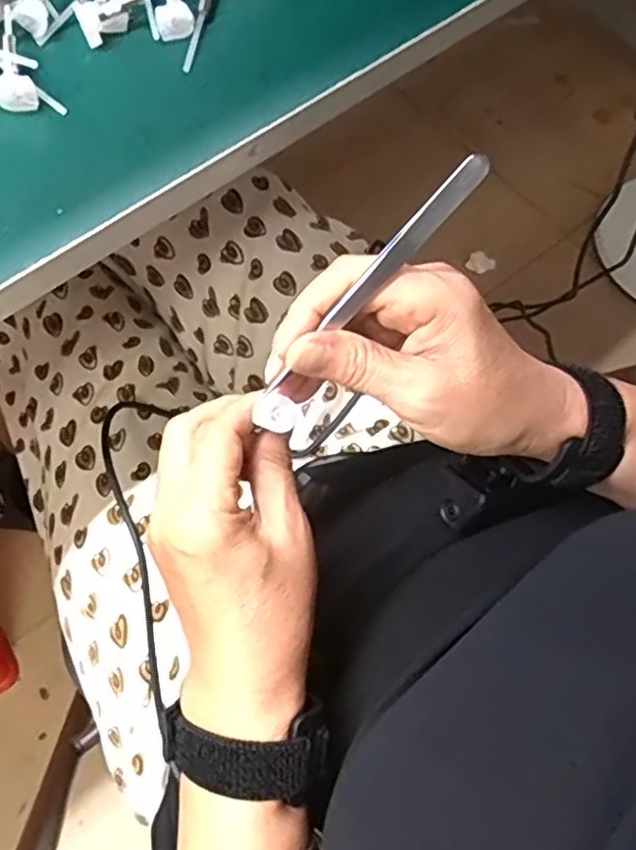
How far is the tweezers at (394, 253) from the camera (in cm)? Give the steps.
Edges: (487, 156), (323, 330)
Physical span across the view: about 9.4 cm
Span in the image = sqrt((487 - 323)^2 + (330 - 156)^2) = 239 px
Focal length: about 660 px
Depth = focal length * physical span / span in the image = 660 * 9.4 / 239 = 26.0 cm
